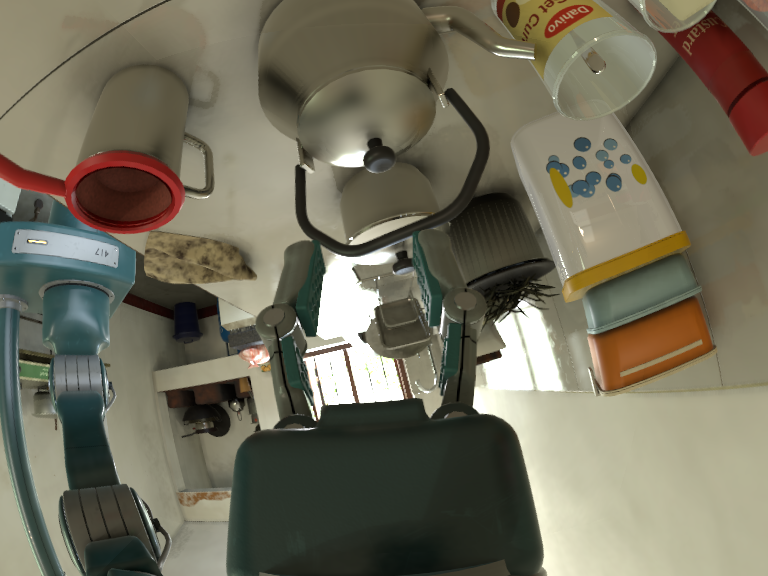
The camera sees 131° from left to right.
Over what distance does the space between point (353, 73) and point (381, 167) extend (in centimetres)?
5.4

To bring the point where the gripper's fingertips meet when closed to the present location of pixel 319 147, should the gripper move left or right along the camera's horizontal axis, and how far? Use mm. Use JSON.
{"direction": "left", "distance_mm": 32}

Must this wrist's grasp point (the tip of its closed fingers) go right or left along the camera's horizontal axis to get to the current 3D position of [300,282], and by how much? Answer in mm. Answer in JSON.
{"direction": "left", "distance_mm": 21}

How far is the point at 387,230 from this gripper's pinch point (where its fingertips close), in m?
0.234

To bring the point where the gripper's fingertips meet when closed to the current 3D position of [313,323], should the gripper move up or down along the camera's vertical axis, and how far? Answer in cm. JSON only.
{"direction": "down", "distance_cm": 1.8}

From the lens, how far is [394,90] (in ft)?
0.499

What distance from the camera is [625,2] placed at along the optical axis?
6.53 inches

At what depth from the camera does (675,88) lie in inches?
9.73

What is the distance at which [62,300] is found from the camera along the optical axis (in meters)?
0.387

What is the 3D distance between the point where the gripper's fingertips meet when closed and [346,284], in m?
0.659

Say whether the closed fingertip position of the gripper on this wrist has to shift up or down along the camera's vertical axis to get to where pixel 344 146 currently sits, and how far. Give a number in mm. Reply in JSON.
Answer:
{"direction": "up", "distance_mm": 73}

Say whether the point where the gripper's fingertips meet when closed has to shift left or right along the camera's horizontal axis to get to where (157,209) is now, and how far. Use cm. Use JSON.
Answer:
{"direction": "left", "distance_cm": 15.7}

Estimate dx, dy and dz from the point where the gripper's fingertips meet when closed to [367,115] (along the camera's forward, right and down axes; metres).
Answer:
(0.040, -0.003, -0.083)

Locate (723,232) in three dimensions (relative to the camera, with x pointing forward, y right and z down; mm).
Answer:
(246, 396, -65)

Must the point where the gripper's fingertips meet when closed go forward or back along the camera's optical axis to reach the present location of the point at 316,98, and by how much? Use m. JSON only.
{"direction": "forward", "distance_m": 0.032}

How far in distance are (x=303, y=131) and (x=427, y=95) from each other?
0.072 meters

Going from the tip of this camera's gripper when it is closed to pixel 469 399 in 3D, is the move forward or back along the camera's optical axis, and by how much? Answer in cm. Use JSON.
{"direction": "back", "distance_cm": 4.2}

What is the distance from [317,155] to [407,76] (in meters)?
0.073

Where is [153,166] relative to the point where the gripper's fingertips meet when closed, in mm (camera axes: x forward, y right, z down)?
(30, -123, -61)

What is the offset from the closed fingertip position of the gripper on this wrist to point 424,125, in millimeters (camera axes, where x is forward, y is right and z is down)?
(64, 30, -89)
